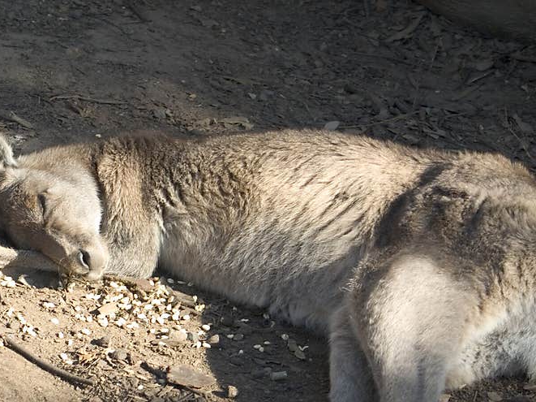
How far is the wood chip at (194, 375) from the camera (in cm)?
479.3
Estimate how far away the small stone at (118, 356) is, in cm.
488.7
